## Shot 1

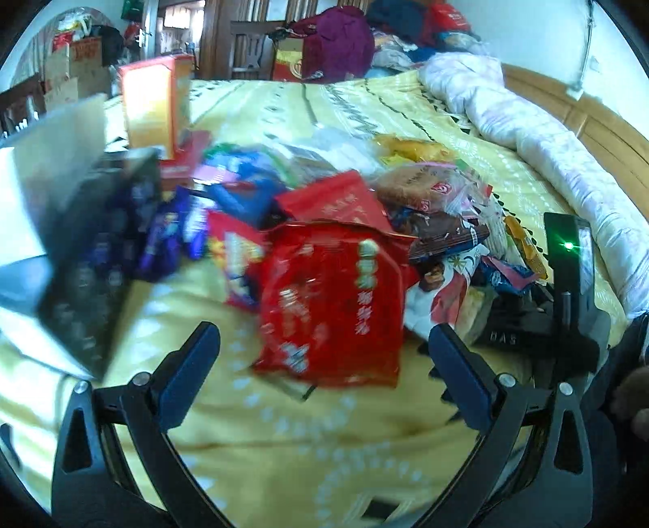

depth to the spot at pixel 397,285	0.11 metres
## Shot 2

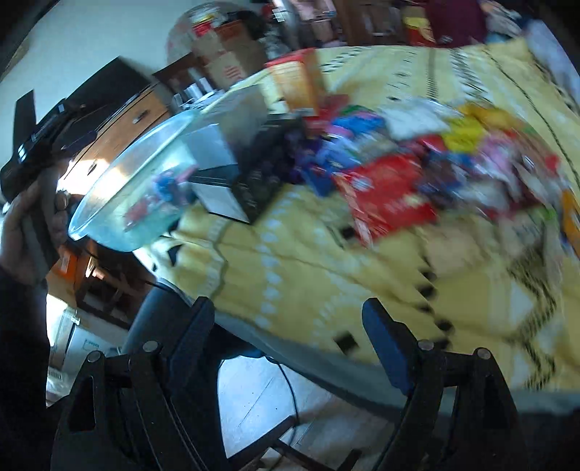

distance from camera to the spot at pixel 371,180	0.21 metres
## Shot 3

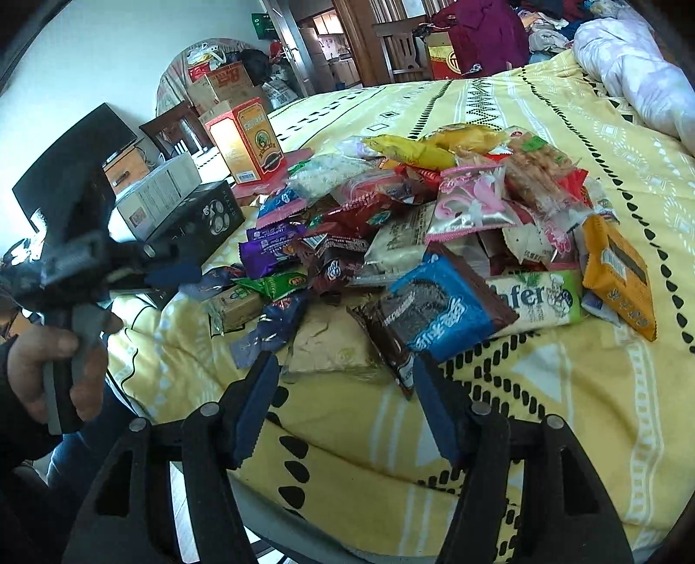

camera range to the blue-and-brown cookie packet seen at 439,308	0.13 metres
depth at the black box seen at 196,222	0.30 metres
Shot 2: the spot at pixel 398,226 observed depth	0.20 metres
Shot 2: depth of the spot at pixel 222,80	1.39 metres
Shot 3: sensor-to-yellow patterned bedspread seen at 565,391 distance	0.10 metres
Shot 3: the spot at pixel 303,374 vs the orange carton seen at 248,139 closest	the spot at pixel 303,374
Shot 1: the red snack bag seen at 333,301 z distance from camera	0.11 metres
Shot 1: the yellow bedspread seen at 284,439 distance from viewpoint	0.10 metres
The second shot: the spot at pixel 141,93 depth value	0.91 metres
